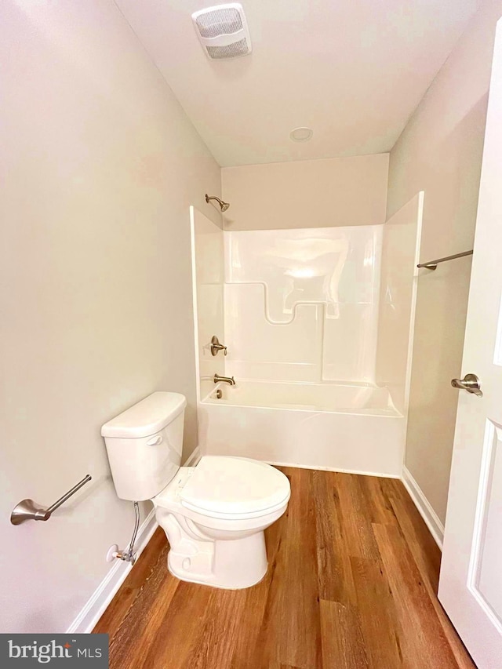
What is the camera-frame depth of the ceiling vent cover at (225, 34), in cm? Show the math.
Edge pixels: (216, 5), (229, 58)
True size across the view ≈ 23.6 cm
Size in the image = sqrt((229 - 216)^2 + (58 - 5)^2) = 55 px
Focal length ≈ 280 px
Depth = focal length * true size / size in the image = 280 * 23.6 / 55 = 120.1 cm
